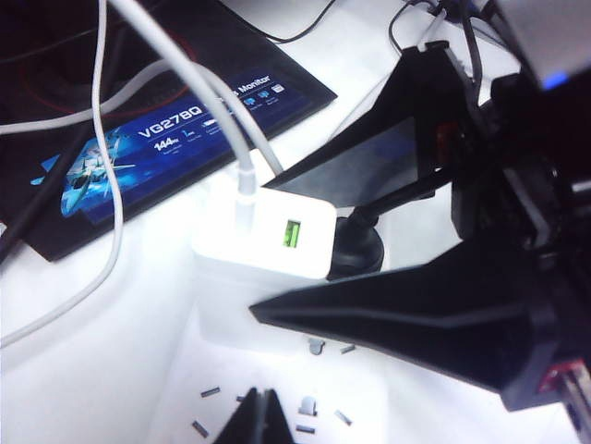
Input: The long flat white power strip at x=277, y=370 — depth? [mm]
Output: 199
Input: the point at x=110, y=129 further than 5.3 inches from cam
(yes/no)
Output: Yes.
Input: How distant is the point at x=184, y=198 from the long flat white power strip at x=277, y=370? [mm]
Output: 122
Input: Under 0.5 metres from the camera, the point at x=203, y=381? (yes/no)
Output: Yes.
